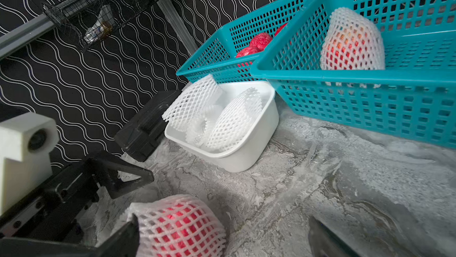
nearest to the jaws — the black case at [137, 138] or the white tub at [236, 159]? white tub
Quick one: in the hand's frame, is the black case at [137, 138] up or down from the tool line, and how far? 5.2 inches down
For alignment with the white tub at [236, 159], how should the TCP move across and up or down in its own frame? 0.6 inches right and 2.3 inches down
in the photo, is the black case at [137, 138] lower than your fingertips no
